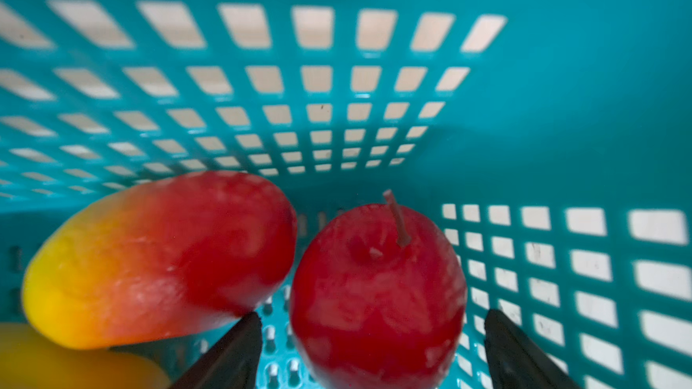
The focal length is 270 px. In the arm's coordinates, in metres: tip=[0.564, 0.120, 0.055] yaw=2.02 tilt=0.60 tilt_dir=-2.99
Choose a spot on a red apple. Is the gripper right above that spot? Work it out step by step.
Red apple: at (379, 273)
Where the gripper would land: (371, 327)
Gap right in the image ≈ 0.000 m
Gap up in the image ≈ 0.020 m
Image right, in the arm's axes = (cos(yaw), sin(yaw)) = (cos(2.02), sin(2.02)) = (-0.434, 0.901)
Image up, in the arm's axes = (-sin(yaw), cos(yaw)) = (-0.901, -0.434)
Move = gap right × image right + gap up × image up = 0.000 × (-0.434, 0.901) + 0.020 × (-0.901, -0.434) = (-0.018, -0.009) m
New position = tip + move = (0.564, 0.120) + (-0.018, -0.009) = (0.546, 0.111) m
Length of the move = √((-0.018)² + (-0.009)²) = 0.02012 m
Lined up (within 0.02 m)? 0.02012 ≥ 0.02, so no
